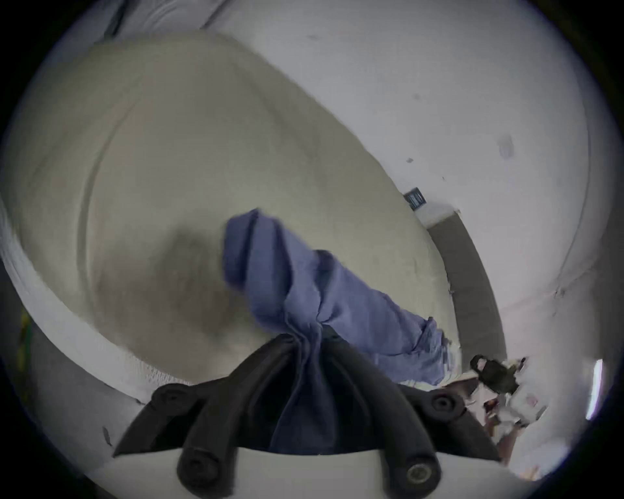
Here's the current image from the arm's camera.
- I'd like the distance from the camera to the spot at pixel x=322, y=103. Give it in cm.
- Around 84.0 centimetres
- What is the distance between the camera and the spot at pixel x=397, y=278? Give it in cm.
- Around 43.8 centimetres
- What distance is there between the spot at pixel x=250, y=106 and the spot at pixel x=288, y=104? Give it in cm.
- Around 22.2 centimetres
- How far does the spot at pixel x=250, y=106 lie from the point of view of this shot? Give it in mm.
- Around 290 millimetres
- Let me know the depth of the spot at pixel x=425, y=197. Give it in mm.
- Around 1210 millimetres
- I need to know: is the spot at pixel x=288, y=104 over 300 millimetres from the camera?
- Yes
